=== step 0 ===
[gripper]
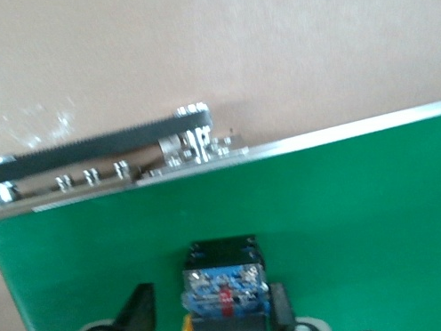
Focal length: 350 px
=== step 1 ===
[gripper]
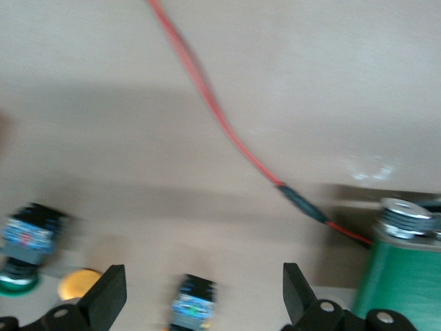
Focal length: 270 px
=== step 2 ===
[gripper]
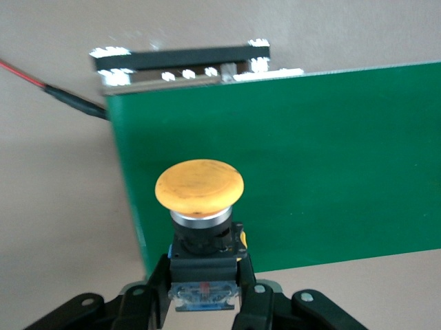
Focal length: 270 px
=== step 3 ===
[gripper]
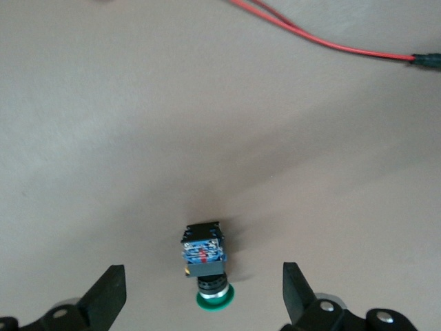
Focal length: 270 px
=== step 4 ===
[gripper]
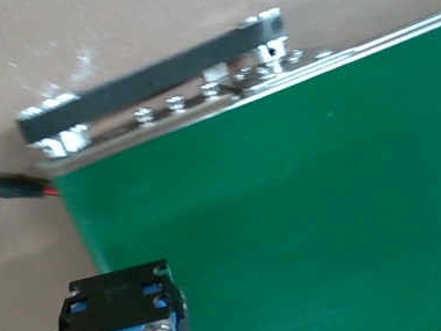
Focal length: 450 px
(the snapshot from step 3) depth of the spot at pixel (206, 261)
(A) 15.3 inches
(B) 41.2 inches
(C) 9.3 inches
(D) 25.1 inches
(C) 9.3 inches
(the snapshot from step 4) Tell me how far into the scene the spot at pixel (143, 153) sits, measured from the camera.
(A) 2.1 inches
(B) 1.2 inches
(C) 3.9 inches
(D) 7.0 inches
(D) 7.0 inches
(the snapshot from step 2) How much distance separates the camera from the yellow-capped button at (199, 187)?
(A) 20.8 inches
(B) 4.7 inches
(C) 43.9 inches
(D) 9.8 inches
(B) 4.7 inches
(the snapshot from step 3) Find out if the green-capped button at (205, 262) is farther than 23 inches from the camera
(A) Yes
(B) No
(B) No
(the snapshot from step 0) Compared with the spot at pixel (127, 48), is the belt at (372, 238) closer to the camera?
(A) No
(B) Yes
(B) Yes
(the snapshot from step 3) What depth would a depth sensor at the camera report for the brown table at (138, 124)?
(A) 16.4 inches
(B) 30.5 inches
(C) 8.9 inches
(C) 8.9 inches
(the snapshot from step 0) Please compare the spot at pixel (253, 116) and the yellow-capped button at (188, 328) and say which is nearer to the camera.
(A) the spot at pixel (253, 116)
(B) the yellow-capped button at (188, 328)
(B) the yellow-capped button at (188, 328)
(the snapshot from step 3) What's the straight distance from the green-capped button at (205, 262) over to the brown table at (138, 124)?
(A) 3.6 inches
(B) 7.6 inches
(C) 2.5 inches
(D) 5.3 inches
(D) 5.3 inches
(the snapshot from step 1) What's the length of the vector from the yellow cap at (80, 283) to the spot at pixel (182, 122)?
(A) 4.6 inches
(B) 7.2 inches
(B) 7.2 inches
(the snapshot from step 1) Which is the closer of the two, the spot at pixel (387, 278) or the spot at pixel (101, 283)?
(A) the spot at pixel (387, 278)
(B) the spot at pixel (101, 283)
(B) the spot at pixel (101, 283)
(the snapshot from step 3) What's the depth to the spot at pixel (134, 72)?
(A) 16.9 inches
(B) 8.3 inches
(B) 8.3 inches
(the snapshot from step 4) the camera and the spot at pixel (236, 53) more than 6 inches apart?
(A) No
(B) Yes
(B) Yes
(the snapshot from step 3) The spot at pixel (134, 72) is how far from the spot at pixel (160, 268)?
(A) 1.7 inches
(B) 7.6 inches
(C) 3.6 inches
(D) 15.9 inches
(B) 7.6 inches
